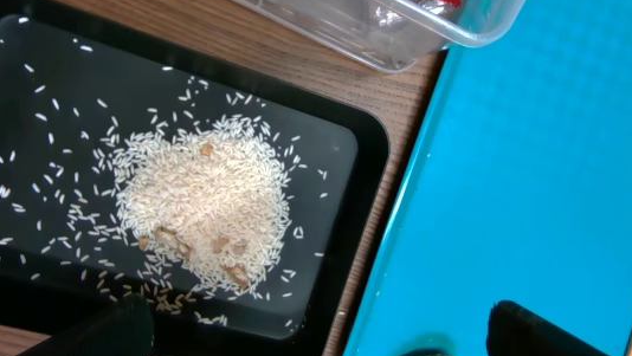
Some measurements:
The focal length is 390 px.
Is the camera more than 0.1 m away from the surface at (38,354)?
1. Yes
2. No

2

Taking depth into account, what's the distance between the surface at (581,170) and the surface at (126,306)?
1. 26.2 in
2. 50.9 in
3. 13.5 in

3

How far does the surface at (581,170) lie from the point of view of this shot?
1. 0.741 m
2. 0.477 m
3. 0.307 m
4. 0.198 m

3

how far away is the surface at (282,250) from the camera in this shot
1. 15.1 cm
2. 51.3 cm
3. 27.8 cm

3

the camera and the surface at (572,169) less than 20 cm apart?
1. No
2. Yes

1

